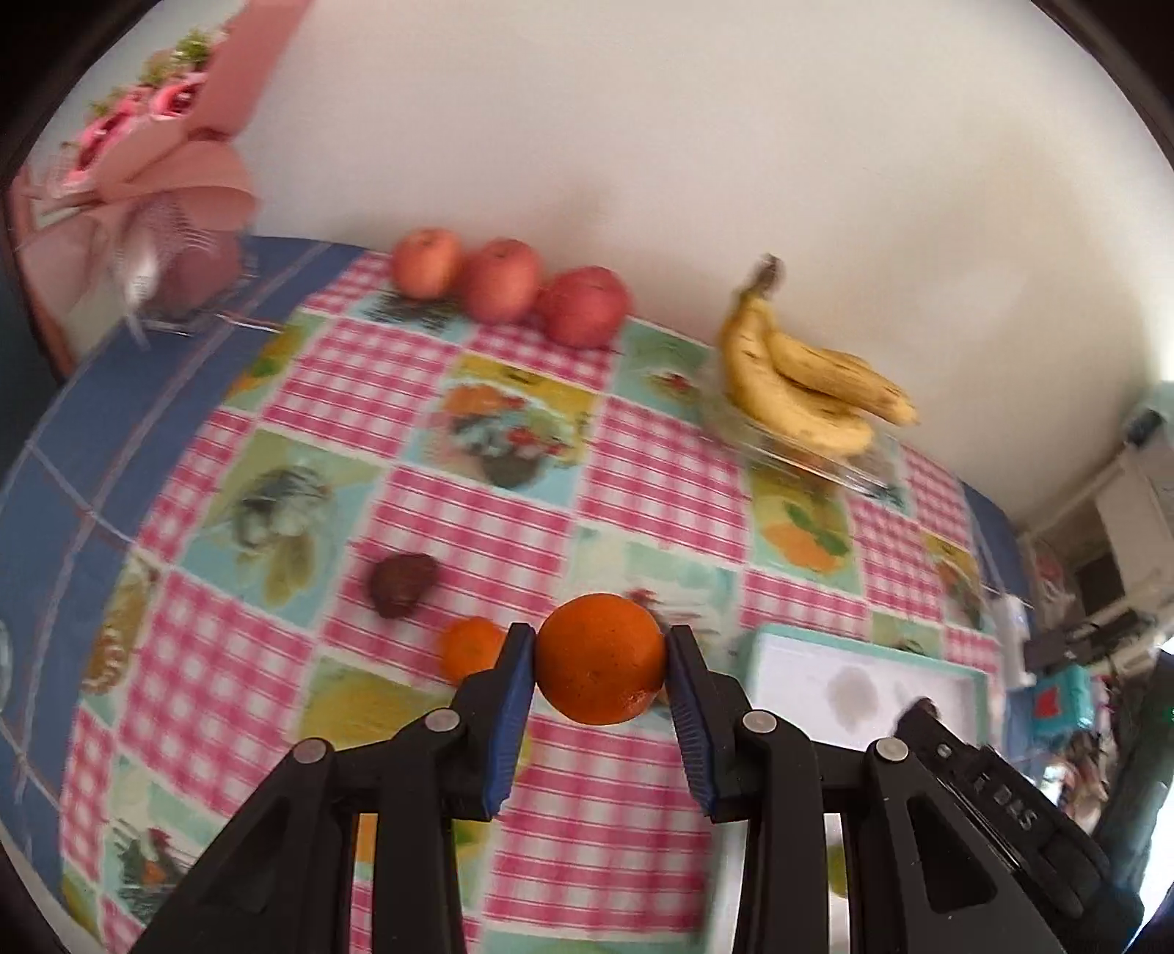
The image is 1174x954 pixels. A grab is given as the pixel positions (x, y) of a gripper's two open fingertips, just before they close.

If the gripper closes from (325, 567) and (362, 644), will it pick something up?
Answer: No

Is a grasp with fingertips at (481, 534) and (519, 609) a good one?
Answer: No

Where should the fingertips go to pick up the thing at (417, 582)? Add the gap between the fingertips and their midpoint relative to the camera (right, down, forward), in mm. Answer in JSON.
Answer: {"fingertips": [[387, 553], [430, 627]], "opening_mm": 51, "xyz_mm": [-104, 40, 232]}

